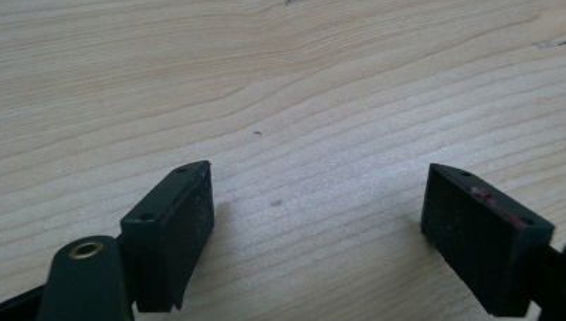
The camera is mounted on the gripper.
**Measure the surface at [375, 66] to the surface at [280, 149], straight line. [inches]**
2.5

**Measure the surface at [491, 85] to the surface at [534, 168], straight line. [inches]**
1.7

**Measure the surface at [227, 83] to the surface at [359, 61], straight line. [inches]**
2.5

**Work out how far the surface at [280, 149] is from the camera's viewpoint. [inches]**
4.9

